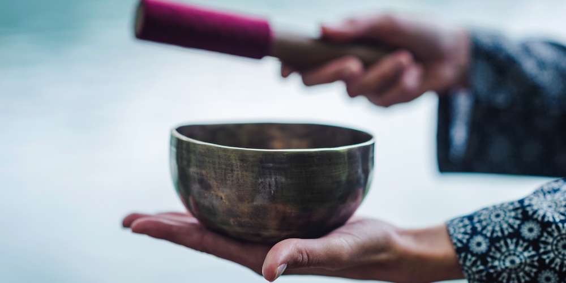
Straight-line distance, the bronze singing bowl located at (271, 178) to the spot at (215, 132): 11.6 cm.
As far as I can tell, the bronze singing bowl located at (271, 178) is 28.2 cm from the camera.
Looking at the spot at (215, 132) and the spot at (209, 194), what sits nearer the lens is the spot at (209, 194).
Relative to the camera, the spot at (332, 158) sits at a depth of 28.9 cm.
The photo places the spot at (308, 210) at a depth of 29.3 cm.
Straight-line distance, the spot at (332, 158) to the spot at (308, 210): 3.6 cm.
